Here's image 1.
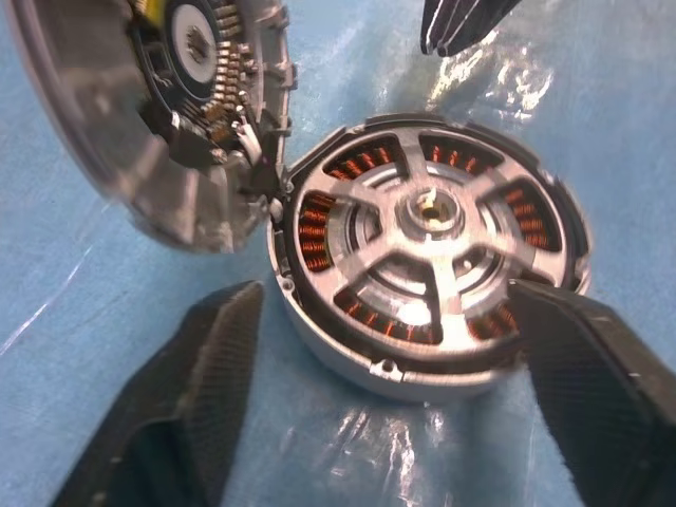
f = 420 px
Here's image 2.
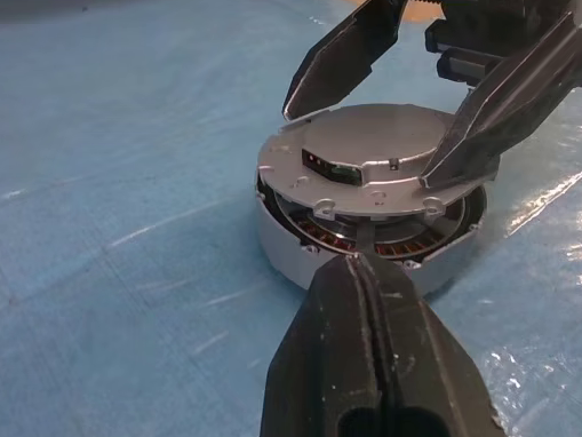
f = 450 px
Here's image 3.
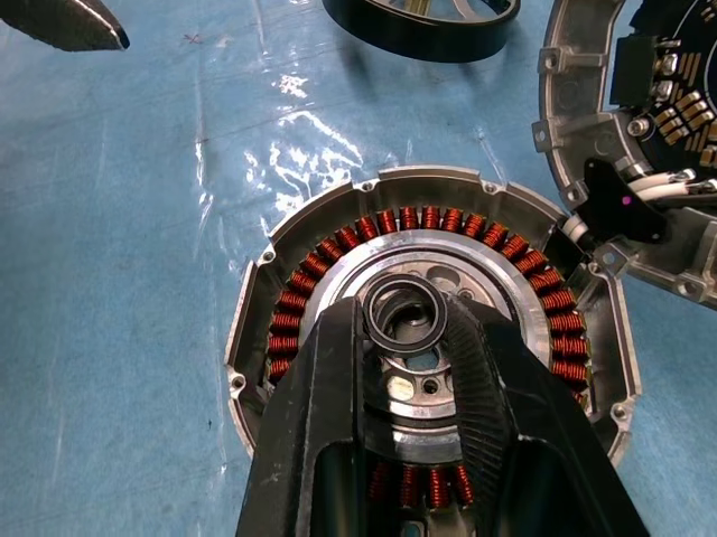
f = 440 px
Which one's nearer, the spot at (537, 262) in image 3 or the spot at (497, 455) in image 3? The spot at (497, 455) in image 3 sits closer.
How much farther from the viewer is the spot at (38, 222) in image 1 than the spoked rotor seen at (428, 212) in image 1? Around 1.4in, I think.
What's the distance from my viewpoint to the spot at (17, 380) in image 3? That's 5.8in.
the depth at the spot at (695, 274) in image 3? Around 3.5in.
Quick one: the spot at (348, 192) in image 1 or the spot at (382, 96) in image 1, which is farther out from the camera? It's the spot at (382, 96) in image 1.
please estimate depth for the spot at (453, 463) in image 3 Looks like 3.5in.
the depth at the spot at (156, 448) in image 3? It's about 5.1in away.
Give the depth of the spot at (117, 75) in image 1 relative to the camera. The camera is 2.8in from the spot at (117, 75) in image 1.
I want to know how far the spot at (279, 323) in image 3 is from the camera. Approximately 4.4in.
